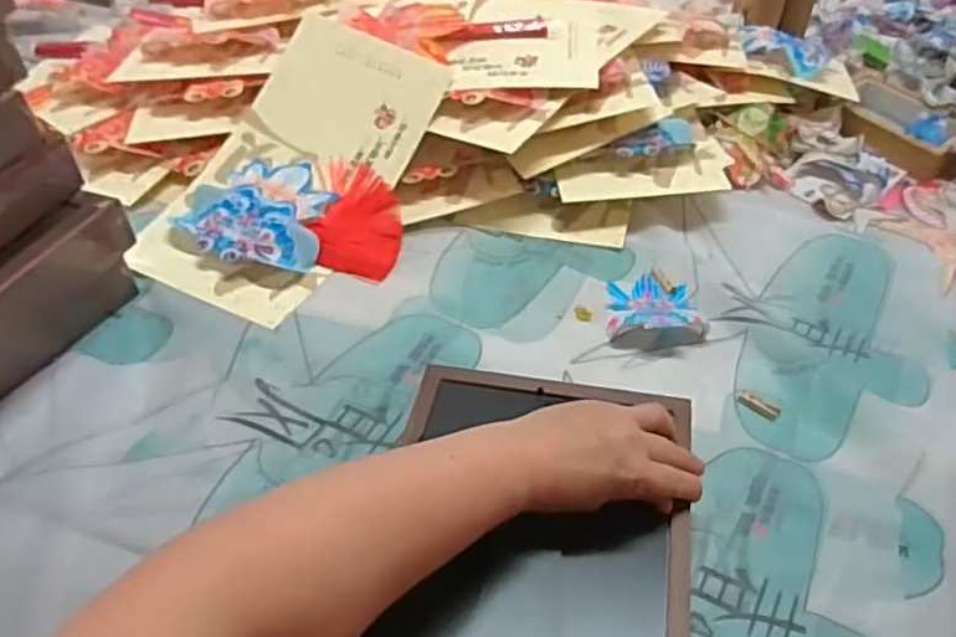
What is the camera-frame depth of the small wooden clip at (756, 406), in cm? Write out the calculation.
Opposite edges: (738, 393), (779, 417)
Real span across the line of sight: about 3.9 cm
Span in the image = sqrt((779 - 738)^2 + (417 - 393)^2) = 48 px
Focal length: about 760 px
Distance = focal length * real span / span in the image = 760 * 3.9 / 48 = 61.8 cm
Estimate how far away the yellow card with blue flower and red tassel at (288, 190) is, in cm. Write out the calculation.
Opposite edges: (416, 53), (219, 309)
Real span across the line of sight: about 30.6 cm
Span in the image = sqrt((416 - 219)^2 + (309 - 53)^2) = 323 px
Distance = focal length * real span / span in the image = 760 * 30.6 / 323 = 72.0 cm
